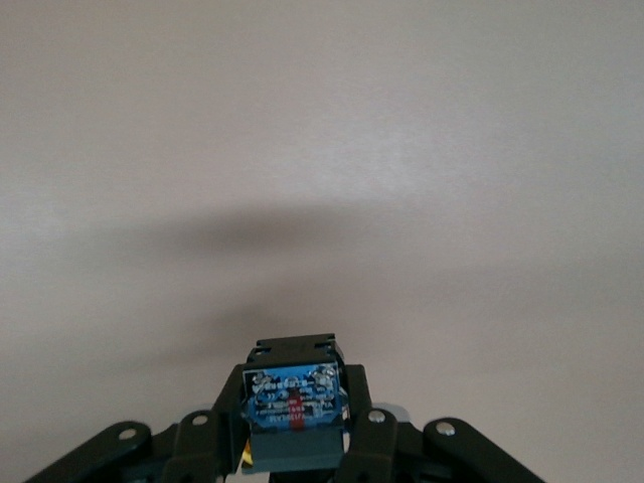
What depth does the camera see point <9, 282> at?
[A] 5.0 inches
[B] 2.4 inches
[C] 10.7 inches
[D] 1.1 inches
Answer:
C
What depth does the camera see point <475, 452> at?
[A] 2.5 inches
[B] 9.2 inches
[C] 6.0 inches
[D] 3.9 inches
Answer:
D
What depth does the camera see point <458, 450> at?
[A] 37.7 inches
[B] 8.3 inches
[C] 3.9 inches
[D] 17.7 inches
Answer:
C
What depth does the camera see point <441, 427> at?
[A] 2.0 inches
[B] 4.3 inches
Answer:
B
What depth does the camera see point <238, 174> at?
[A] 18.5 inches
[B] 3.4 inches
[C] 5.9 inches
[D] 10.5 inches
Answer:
D
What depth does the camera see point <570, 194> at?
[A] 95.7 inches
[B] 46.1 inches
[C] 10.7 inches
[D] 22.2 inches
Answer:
C
